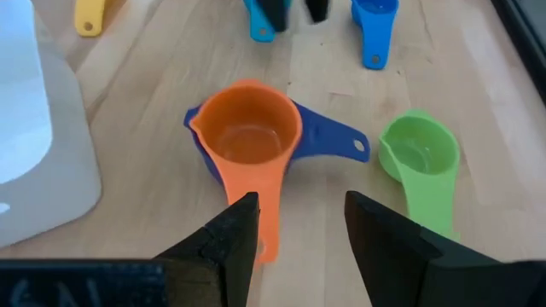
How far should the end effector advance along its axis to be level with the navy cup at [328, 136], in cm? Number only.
11.8
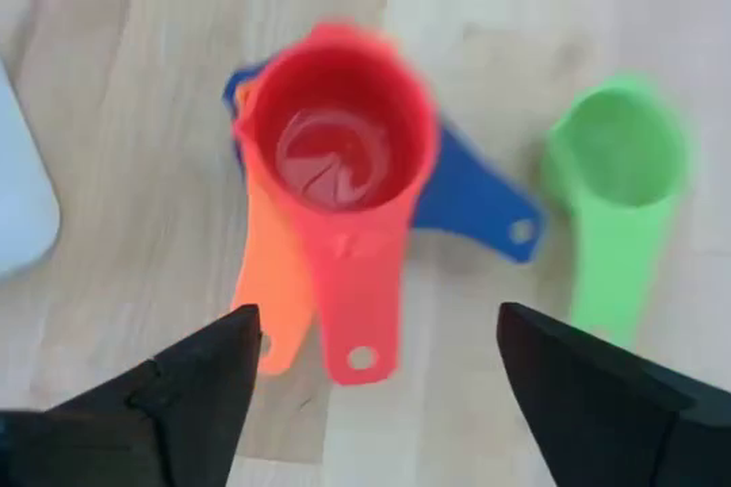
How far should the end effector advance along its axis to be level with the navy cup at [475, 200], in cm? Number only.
9.0
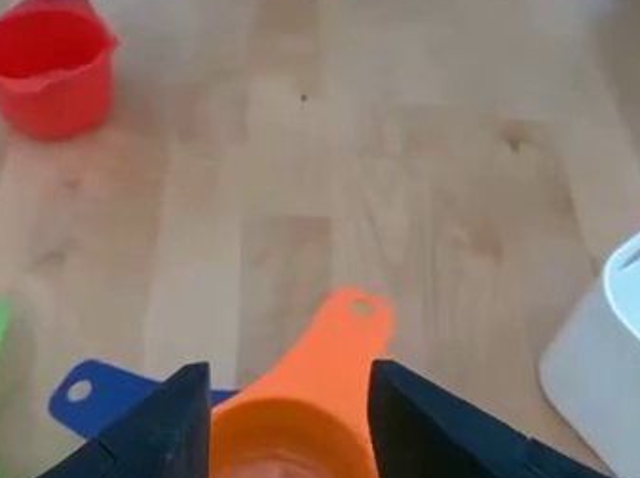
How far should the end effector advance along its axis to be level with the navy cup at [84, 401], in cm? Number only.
15.4
